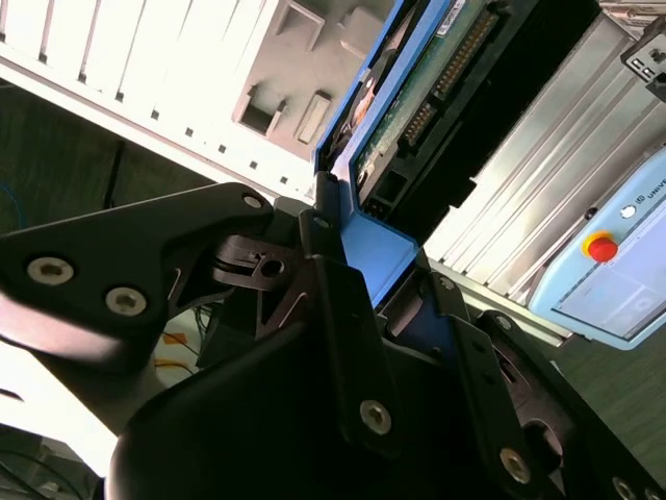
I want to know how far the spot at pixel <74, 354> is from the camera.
That's 6.6 centimetres.

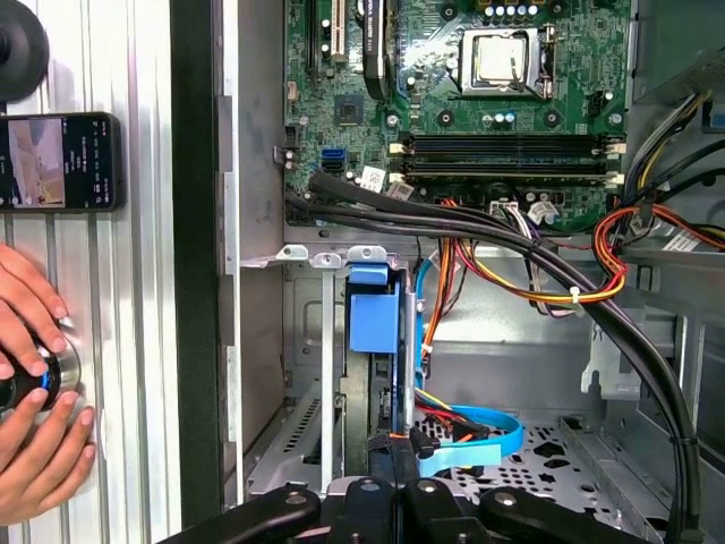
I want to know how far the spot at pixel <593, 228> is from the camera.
That's 32.0 centimetres.

